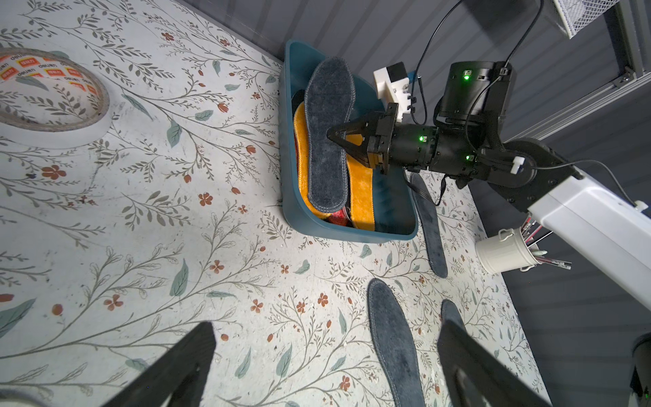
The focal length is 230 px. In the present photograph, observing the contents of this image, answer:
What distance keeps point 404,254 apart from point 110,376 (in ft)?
1.41

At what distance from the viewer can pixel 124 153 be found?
248 mm

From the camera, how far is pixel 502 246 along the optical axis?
58.9cm

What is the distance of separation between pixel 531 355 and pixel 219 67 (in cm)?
92.6

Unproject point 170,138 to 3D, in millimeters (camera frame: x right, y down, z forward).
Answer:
(-192, -75, 283)

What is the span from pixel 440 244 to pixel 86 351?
58.0cm

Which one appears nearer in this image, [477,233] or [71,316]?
[71,316]

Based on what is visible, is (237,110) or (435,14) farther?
(435,14)

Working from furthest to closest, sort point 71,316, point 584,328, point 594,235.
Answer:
1. point 584,328
2. point 594,235
3. point 71,316

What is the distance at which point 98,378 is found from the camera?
0.18 meters

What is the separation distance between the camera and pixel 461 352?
7.9 cm

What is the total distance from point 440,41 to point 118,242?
25.03 inches

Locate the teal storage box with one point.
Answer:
(352, 234)

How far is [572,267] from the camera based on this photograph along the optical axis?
0.58 meters

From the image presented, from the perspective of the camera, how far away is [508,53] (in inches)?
20.28

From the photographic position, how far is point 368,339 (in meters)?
0.33

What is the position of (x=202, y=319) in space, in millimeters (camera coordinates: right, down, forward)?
(-123, 109, 228)

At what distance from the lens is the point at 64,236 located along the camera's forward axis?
19.7 centimetres
